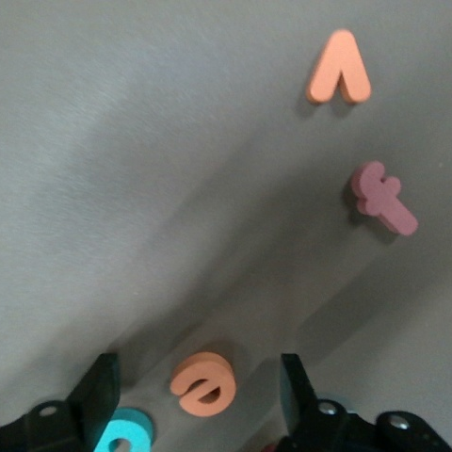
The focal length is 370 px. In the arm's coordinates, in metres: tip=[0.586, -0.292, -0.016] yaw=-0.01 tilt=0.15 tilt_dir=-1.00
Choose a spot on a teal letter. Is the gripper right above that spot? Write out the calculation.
Teal letter: pixel (127, 435)
Where the gripper would land: (199, 368)
Offset right in the image ~ -0.031 m
Offset up in the image ~ -0.019 m
Image right, in the arm's axes = (cos(yaw), sin(yaw)) = (cos(-0.01), sin(-0.01)) = (1.000, -0.010)
Image up, in the arm's axes = (-sin(yaw), cos(yaw)) = (0.010, 1.000)
Move = offset right * image right + offset up * image up = -0.031 * (1.000, -0.010) + (-0.019) * (0.010, 1.000) = (-0.031, -0.019) m
Goal = tip + move = (0.586, -0.292) + (-0.031, -0.019) = (0.555, -0.311) m
Distance to move = sqrt((-0.031)**2 + (-0.019)**2) = 0.036 m
Lined up (within 0.02 m)? 0.036 >= 0.02, so no
